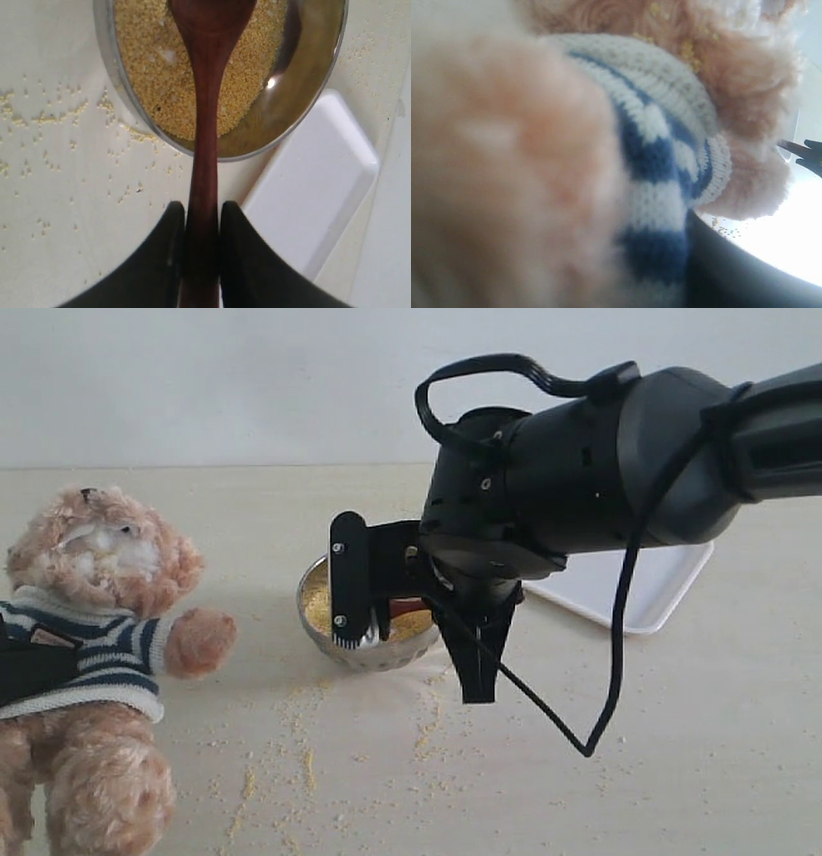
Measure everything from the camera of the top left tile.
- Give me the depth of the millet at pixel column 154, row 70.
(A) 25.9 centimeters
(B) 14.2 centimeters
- (B) 14.2 centimeters
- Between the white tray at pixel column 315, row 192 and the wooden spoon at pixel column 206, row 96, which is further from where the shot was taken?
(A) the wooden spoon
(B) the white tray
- (B) the white tray
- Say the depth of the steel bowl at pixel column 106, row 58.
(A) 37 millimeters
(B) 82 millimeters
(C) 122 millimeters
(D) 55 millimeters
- (C) 122 millimeters
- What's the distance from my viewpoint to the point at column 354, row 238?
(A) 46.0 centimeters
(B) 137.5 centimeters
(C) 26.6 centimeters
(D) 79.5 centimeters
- (A) 46.0 centimeters
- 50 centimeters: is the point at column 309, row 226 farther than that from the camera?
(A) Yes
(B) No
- (B) No
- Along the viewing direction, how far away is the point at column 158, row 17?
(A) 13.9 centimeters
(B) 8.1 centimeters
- (A) 13.9 centimeters
